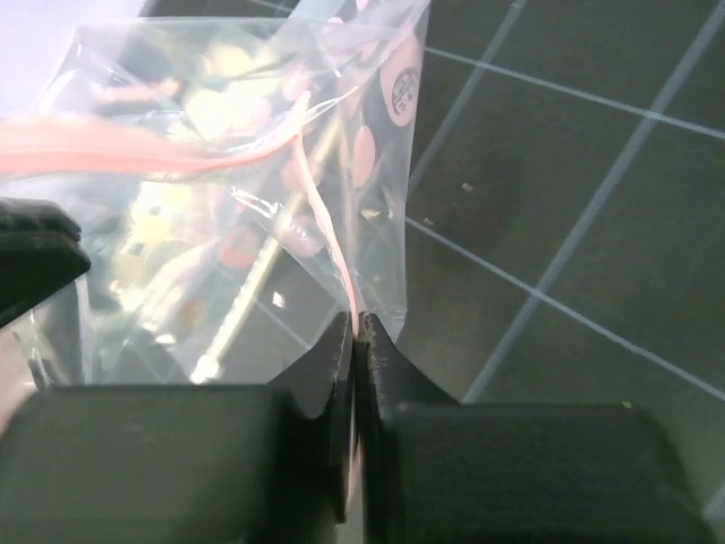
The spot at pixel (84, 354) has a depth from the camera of 387 millimetres.
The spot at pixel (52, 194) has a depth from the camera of 433 millimetres.
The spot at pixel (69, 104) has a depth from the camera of 475 millimetres.
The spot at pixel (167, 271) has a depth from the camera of 371 millimetres.
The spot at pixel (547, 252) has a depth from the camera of 236 millimetres.
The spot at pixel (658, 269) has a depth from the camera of 209 millimetres.
